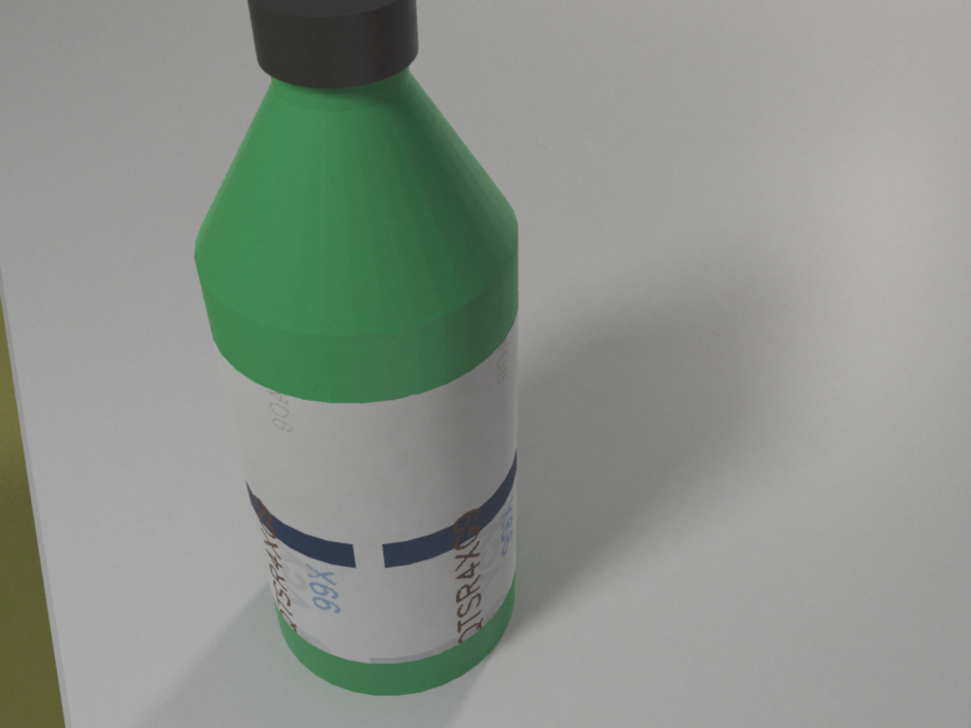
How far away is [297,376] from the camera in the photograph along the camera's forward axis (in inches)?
8.32

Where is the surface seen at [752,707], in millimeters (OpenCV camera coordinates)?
(69, 89, 280)

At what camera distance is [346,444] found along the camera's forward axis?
22.2 cm

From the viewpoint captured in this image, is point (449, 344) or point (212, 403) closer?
point (449, 344)

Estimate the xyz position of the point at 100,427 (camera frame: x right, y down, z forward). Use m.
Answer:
(-0.128, 0.021, 0.361)

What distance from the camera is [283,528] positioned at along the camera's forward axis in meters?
0.249

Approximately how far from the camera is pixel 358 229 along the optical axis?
7.84 inches

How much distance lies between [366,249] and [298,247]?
0.013 meters

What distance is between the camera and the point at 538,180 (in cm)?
47.4

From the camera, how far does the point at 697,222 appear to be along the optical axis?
17.64 inches

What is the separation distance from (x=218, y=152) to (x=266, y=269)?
1.028ft

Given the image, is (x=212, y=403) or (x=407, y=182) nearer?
(x=407, y=182)

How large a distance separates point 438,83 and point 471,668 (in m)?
0.339

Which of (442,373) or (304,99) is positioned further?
(442,373)

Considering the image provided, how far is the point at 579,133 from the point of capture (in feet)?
1.657

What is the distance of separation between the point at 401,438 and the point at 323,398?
1.9 cm

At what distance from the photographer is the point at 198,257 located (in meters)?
0.220
